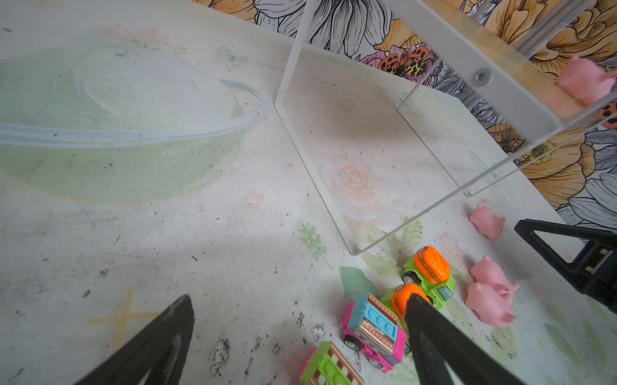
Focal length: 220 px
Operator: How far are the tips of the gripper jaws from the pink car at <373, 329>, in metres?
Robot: 0.084 m
